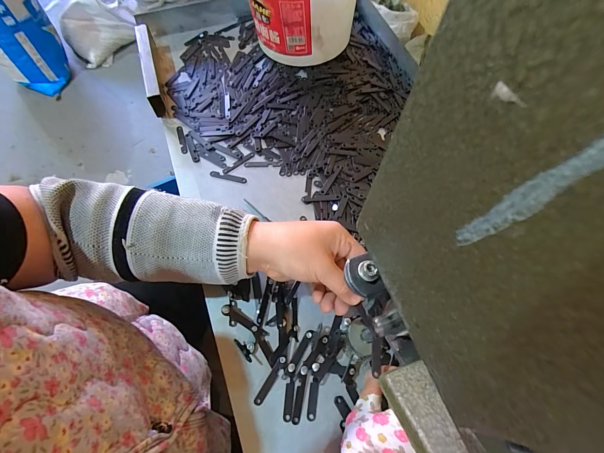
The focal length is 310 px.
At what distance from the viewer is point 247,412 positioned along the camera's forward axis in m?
0.31

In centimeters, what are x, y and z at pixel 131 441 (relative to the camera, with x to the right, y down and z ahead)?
(-12.1, 15.2, 21.9)

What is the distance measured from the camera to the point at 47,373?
0.19m

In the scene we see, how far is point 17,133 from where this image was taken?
5.393 ft

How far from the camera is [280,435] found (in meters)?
0.30

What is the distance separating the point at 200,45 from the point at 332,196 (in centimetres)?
37.3

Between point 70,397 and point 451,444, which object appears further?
point 70,397

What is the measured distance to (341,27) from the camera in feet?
1.56

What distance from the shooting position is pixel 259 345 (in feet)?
1.09

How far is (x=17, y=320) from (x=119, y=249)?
0.10 metres

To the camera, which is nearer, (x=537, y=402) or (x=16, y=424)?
(x=537, y=402)

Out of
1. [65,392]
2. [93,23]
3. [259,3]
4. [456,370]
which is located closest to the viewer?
[456,370]

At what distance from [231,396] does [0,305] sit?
0.693ft

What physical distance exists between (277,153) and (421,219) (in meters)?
0.38

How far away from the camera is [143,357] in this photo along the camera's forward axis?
292 mm

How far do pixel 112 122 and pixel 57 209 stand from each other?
1.56 meters

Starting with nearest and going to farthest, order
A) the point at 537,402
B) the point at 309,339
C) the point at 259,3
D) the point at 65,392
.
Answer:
the point at 537,402 < the point at 65,392 < the point at 309,339 < the point at 259,3

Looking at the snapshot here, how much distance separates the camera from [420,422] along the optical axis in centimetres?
14.1

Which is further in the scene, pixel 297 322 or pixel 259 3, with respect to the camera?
pixel 259 3

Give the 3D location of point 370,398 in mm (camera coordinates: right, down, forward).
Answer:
(61, 153, 275)

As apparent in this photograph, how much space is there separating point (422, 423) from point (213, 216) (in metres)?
0.23

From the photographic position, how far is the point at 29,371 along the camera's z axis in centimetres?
18.1

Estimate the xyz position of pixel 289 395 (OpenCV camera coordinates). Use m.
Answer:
(-0.013, 0.171, 0.313)
